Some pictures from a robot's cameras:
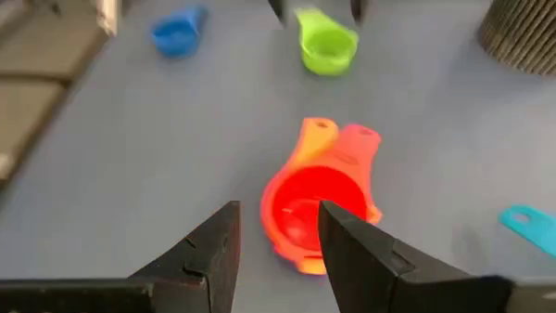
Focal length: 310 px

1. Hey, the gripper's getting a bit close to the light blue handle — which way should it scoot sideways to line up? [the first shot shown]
right
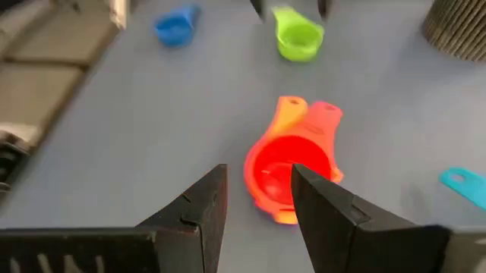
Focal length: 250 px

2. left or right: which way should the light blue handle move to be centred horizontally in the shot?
left
